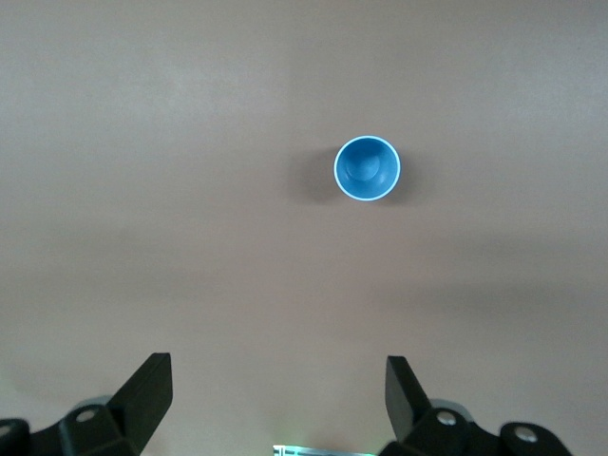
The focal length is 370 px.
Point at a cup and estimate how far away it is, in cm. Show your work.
Position in the image: (366, 165)
Endpoints: (334, 168), (400, 168)
Apparent size = 400 - 334 = 66 px
Physical size ≈ 8.8 cm
Distance from the camera = focal length * physical size / apparent size = 370 * 8.8 / 66 = 49.3 cm
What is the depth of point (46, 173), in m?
0.595
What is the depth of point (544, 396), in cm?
59.1
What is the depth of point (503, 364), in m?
0.586
